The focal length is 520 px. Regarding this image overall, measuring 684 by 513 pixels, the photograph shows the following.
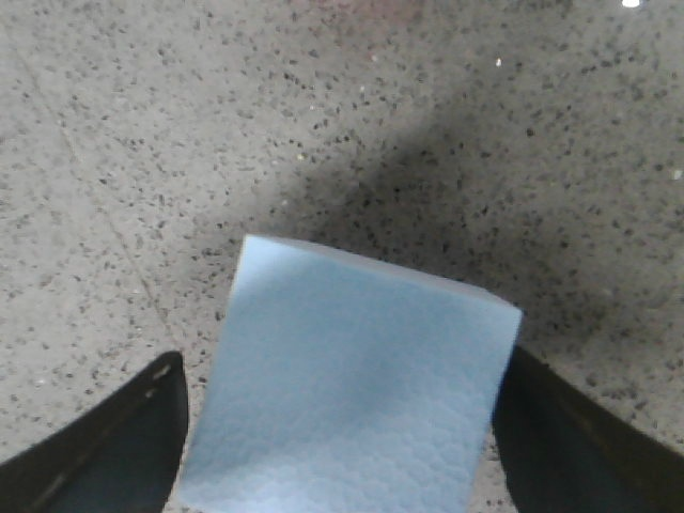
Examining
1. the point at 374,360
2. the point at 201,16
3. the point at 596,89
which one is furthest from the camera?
the point at 201,16

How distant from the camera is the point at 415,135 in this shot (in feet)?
0.557

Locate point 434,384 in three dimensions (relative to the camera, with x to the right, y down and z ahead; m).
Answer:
(0.019, 0.028, 0.107)

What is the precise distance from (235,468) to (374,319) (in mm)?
44

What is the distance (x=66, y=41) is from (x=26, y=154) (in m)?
0.043

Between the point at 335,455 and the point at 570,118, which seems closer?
the point at 335,455

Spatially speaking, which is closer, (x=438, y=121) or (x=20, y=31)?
(x=438, y=121)

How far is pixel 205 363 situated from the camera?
0.178 m

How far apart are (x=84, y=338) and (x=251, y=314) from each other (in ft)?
0.334

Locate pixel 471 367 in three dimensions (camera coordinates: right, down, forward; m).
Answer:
(0.027, 0.025, 0.106)

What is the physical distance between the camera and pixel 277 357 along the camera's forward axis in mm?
113

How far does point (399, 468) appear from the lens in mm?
108

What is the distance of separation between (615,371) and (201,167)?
5.76 inches

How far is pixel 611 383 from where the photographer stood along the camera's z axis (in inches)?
6.23

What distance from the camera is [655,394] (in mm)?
156

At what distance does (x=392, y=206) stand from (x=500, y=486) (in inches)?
3.64

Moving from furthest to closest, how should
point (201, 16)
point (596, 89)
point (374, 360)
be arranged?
point (201, 16), point (596, 89), point (374, 360)

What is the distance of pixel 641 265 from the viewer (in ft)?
0.519

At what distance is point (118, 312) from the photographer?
0.184 meters

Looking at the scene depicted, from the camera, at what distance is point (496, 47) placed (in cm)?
16.7

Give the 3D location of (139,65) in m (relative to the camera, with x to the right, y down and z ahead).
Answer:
(-0.070, -0.062, 0.186)

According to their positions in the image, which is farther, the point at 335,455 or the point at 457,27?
the point at 457,27

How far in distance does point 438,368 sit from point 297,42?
12.1 centimetres
